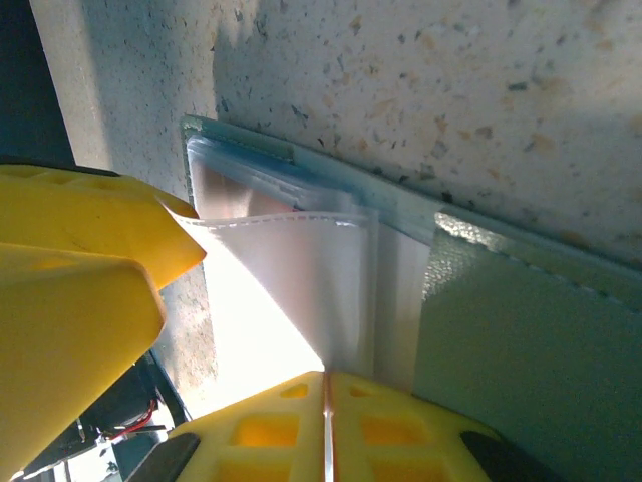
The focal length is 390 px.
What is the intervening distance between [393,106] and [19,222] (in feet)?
0.314

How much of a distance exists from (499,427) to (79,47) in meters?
0.356

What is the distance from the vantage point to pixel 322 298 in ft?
0.276

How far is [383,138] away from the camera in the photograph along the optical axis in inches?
2.77

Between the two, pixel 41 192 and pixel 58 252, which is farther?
pixel 41 192

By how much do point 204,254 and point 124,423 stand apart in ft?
1.234

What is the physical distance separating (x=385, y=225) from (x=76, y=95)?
411mm

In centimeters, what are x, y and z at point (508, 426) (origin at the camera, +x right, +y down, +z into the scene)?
(2.9, 2.8, 6.1)

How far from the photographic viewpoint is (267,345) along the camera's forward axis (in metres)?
0.122

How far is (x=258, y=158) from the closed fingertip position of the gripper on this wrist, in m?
0.059

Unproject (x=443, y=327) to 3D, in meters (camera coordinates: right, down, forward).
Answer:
(0.020, 0.014, 0.064)

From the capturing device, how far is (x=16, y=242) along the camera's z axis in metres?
0.099

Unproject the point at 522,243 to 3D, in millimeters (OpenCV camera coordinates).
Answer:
(26, 0, 51)

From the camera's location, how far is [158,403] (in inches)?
16.34

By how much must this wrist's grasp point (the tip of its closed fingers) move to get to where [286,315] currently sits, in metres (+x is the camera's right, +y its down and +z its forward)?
(-0.010, -0.018, 0.002)

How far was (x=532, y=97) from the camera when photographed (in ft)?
0.159

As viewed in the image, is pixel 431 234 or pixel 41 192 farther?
pixel 41 192

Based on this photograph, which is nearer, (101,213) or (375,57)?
(375,57)

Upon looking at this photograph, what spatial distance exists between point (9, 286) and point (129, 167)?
22.6 centimetres

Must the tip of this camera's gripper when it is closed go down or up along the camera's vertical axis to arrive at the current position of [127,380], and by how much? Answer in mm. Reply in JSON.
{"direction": "down", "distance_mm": 106}

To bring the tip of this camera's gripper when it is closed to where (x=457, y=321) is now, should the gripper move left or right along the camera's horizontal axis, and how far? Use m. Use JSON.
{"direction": "right", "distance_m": 0.020}

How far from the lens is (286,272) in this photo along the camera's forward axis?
88 mm

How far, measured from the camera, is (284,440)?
7.2 cm

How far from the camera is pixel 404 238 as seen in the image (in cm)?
6.8

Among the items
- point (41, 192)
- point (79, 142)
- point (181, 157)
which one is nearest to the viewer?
point (41, 192)

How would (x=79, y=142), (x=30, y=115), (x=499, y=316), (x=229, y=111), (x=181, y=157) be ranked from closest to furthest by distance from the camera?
(x=499, y=316) → (x=229, y=111) → (x=181, y=157) → (x=79, y=142) → (x=30, y=115)

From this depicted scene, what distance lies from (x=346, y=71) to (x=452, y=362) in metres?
0.055
